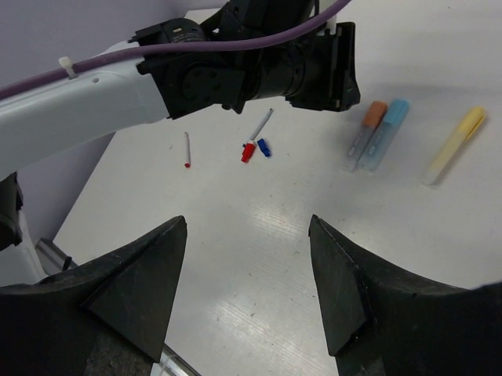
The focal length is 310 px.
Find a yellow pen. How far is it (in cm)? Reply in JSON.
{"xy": [454, 145], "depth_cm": 38.7}
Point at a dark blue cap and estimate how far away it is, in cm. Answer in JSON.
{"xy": [264, 148], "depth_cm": 52.6}
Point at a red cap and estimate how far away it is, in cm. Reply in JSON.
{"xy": [247, 152], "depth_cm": 54.2}
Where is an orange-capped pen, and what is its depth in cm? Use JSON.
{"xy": [369, 132], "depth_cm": 45.3}
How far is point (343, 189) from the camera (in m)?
0.446
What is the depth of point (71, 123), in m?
0.250
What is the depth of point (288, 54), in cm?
31.0
